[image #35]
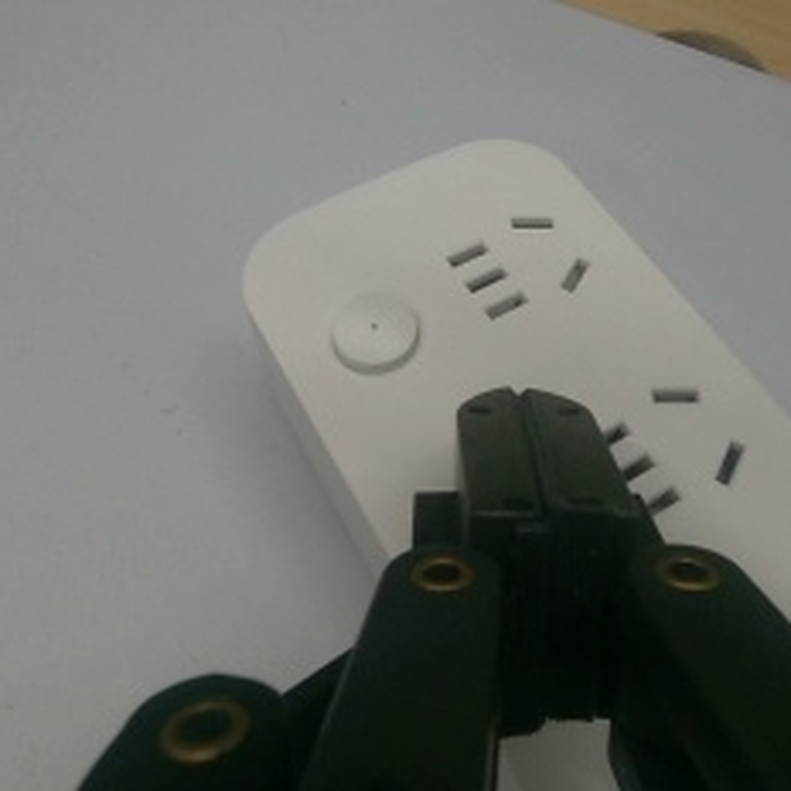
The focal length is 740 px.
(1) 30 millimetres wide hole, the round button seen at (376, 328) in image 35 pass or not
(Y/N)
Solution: Y
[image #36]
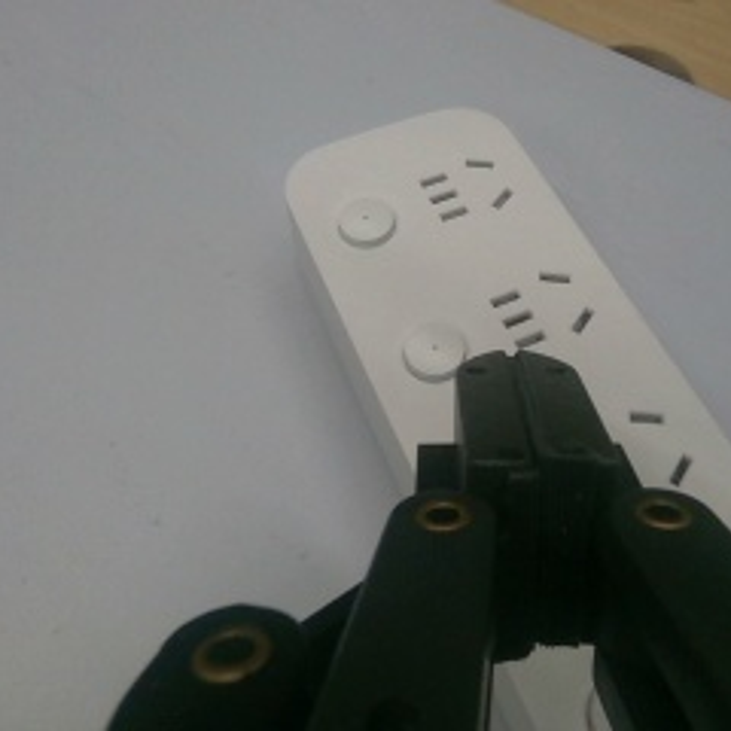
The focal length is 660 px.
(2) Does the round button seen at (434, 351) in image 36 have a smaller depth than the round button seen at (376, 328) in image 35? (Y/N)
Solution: N
